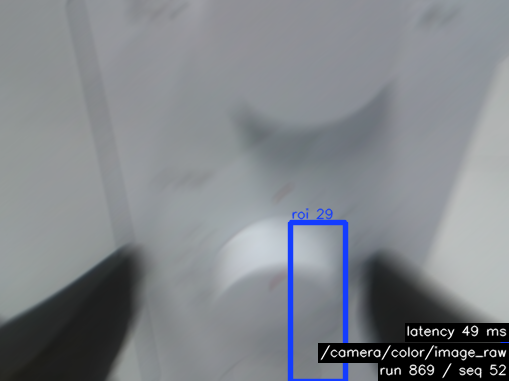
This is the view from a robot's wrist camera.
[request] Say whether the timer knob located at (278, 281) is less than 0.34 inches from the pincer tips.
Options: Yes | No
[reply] No
